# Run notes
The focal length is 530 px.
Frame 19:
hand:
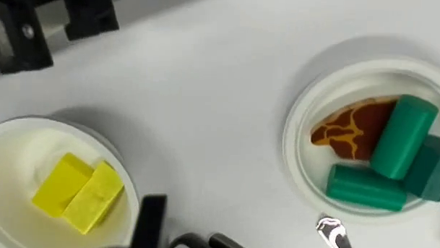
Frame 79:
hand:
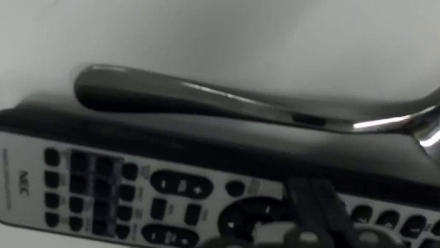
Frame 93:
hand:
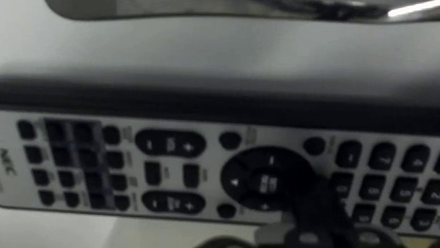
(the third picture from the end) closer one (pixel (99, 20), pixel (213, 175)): pixel (99, 20)
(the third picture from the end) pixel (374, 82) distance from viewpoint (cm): 41.7
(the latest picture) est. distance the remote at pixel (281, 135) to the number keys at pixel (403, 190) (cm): 4.3
